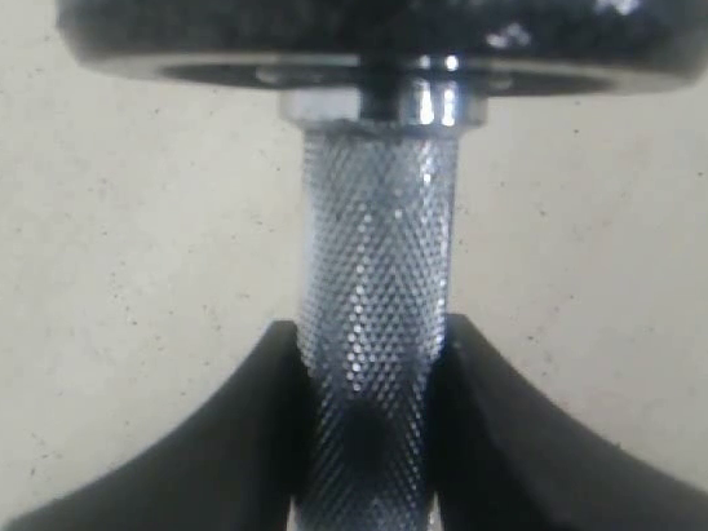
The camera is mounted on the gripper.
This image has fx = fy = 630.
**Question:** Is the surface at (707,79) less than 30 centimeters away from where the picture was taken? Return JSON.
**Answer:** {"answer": true}

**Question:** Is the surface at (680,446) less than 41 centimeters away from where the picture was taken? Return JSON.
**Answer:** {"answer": true}

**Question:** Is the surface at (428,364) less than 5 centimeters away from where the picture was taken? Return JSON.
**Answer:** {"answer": false}

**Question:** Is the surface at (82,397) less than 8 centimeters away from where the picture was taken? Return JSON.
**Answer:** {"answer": false}

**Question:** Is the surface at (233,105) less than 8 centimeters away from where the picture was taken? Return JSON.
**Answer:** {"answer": false}

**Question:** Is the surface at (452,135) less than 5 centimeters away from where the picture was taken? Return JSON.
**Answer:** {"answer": false}

